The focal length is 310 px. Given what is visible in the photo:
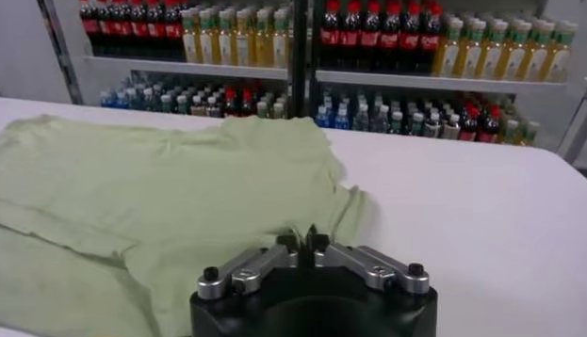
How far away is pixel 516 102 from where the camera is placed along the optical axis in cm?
142.5

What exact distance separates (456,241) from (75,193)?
440 mm

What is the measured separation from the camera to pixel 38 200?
0.36 metres

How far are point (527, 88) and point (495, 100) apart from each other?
21.2 centimetres

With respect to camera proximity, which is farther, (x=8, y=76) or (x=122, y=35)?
(x=8, y=76)

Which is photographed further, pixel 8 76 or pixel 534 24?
pixel 8 76

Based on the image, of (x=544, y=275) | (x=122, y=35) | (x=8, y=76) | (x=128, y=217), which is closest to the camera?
(x=544, y=275)

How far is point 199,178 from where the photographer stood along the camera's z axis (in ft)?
1.35

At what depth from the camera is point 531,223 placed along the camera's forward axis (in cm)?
34.9

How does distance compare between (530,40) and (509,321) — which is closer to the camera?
(509,321)

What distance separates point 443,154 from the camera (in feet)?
1.58

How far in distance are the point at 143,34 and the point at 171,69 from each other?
16.9cm

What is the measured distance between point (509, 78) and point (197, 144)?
1162 millimetres

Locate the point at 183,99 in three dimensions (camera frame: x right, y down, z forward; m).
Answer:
(-0.481, -0.301, 1.365)

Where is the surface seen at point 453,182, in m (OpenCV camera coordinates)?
(0.215, 0.019, 0.417)

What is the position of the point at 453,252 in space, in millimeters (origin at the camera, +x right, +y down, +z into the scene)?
(160, 85, 309)

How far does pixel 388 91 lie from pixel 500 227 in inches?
45.69

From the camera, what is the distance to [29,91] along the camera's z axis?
2182mm

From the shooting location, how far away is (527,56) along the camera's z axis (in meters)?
1.08

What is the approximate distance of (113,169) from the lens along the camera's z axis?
0.42 m

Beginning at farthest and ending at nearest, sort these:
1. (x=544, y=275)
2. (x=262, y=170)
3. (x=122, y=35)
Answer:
(x=122, y=35) → (x=262, y=170) → (x=544, y=275)

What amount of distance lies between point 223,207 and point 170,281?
115mm

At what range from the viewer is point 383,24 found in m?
1.12
